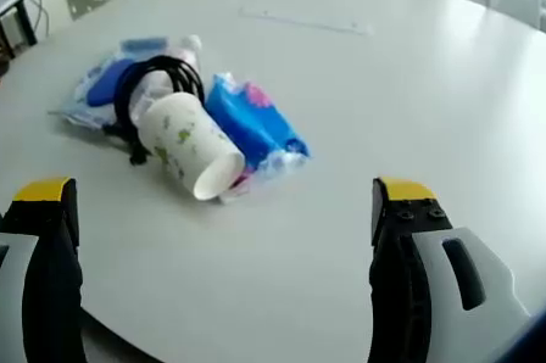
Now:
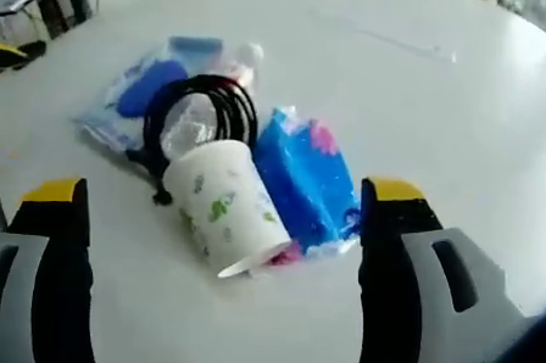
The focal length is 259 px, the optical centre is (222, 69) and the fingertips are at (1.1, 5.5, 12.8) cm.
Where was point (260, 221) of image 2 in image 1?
[216, 139]
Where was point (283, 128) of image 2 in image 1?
[224, 87]
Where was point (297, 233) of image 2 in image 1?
[248, 156]
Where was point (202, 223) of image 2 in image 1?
[174, 149]
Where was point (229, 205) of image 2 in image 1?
[192, 130]
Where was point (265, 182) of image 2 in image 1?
[215, 121]
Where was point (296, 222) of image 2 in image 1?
[246, 149]
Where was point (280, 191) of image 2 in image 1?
[229, 129]
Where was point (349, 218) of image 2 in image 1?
[290, 146]
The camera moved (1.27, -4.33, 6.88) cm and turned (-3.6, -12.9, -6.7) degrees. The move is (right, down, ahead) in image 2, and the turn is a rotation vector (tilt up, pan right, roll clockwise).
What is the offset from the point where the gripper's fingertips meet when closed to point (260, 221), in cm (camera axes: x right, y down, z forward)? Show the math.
Same point in image 1: (216, 139)
Lens distortion: too large to triangulate
Depth ≈ 12.9 cm
Right of the camera ≈ 2.2 cm
Down from the camera ≈ 8.7 cm
From the fingertips = (right, down, depth) - fingertips = (2.2, 8.7, 12.9) - (1.1, 5.5, 12.8) = (1.1, 3.2, 0.1) cm
Between the fingers? no
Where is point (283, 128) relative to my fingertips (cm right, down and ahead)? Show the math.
Same point in image 1: (224, 87)
Lens distortion: small
Without the rotation = (224, 87) rotated by (3.6, 12.9, 6.7) degrees = (282, 75)
Disparity in y = 75 - 128 = -53 px
Pixels from centre = 75 - 69 = 6 px
Depth = (focal length × move down - pixels from centre × move ahead) / disparity = (259 × (-4.33) - 6 × 6.88) / (-53) = (-1121.47 - 41.28) / (-53) = -1162.75 / (-53) = 21.9 cm
Right of the camera ≈ 5.4 cm
Down from the camera ≈ 5.2 cm
From the fingertips = (right, down, depth) - fingertips = (5.4, 5.2, 21.9) - (1.1, 5.5, 12.8) = (4.3, -0.3, 9.1) cm
Between the fingers? no
